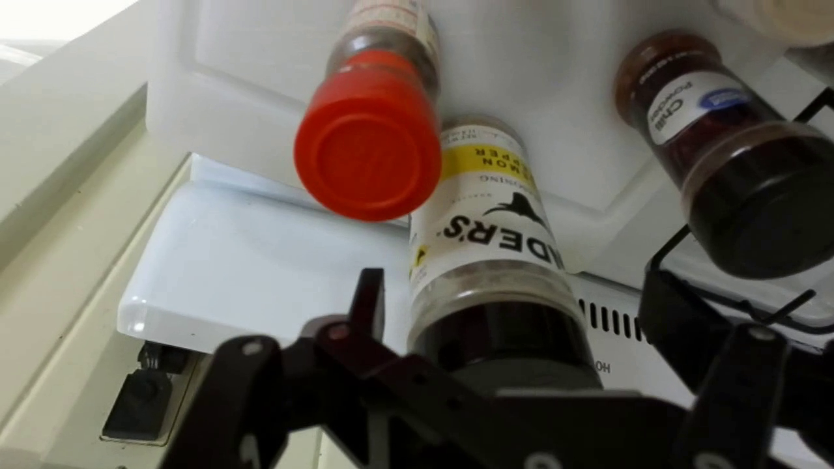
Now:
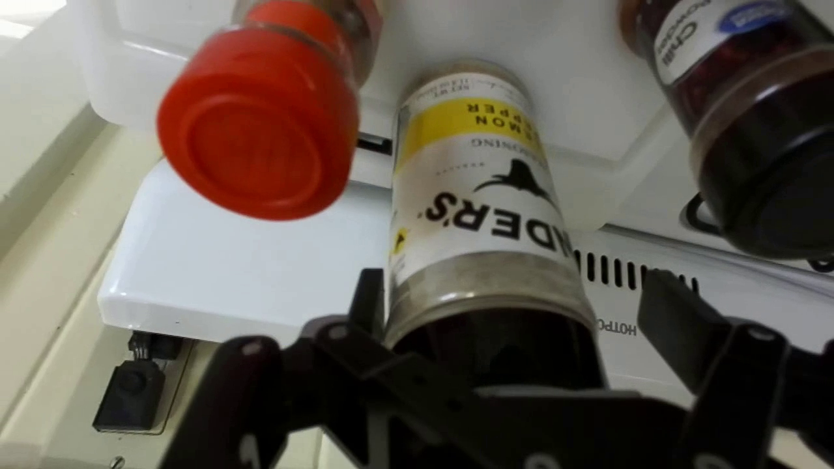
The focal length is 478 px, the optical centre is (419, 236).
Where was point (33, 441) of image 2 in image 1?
[32, 448]
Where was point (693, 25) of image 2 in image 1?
[680, 101]
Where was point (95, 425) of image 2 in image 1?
[105, 430]
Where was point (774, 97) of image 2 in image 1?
[744, 155]
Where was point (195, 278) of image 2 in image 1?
[216, 292]
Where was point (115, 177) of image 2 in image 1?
[121, 198]
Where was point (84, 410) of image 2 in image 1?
[90, 418]
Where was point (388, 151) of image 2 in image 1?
hidden
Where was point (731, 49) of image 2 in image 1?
[710, 120]
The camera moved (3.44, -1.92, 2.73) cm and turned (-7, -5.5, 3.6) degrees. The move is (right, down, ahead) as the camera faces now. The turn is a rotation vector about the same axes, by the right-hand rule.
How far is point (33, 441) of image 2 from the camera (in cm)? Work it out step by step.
In image 1: (32, 448)
Lens distortion: small
Corrected for the turn = (32, 448) rotated by (7, 5.5, -3.6) degrees = (128, 390)
Shift in x = 128 - 33 = 95 px
Pixels from centre = 128 - 419 = -291 px
Depth = (focal length · move right - pixels from centre · move ahead) / shift = (478 · 3.44 - (-291) · 2.73) / 95 = (1644.32 - (-794.43)) / 95 = 2438.75 / 95 = 25.7 cm
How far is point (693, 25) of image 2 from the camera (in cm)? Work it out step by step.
In image 1: (680, 101)
Lens distortion: small
Corrected for the turn = (680, 101) rotated by (7, 5.5, -3.6) degrees = (745, 5)
Shift in x = 745 - 693 = 52 px
Pixels from centre = 745 - 419 = 326 px
Depth = (focal length · move right - pixels from centre · move ahead) / shift = (478 · 3.44 - 326 · 2.73) / 52 = (1644.32 - 889.98) / 52 = 754.34 / 52 = 14.5 cm
